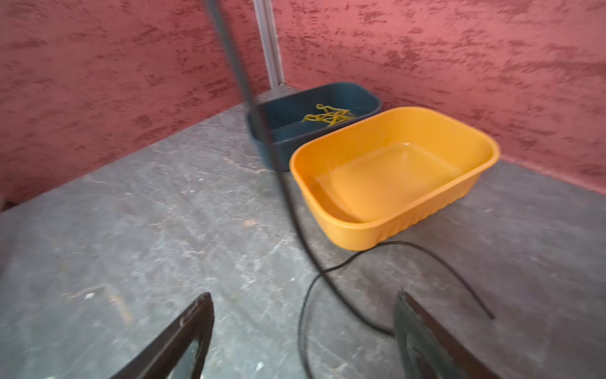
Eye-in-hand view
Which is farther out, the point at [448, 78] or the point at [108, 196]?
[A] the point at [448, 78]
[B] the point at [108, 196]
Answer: B
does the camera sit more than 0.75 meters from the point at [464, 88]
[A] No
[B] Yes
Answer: A
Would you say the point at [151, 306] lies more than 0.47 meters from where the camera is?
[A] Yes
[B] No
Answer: B
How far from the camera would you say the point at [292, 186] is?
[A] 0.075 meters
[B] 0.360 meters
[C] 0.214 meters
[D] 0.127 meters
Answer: B
